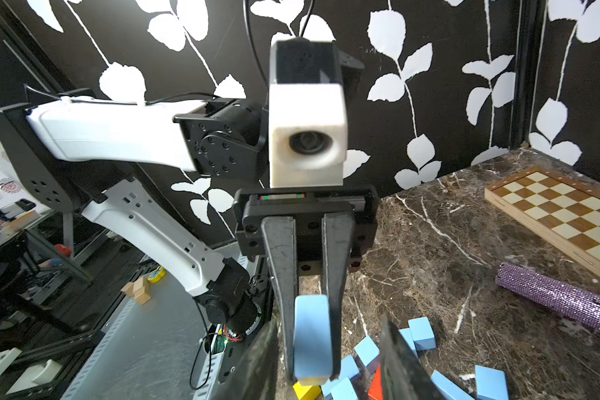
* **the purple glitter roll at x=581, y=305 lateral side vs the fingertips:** right
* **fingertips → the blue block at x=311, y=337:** 1.5 centimetres
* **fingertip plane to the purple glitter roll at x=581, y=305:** 14.5 centimetres
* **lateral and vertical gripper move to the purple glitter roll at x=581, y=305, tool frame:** 32.4 centimetres right, 15.2 centimetres down
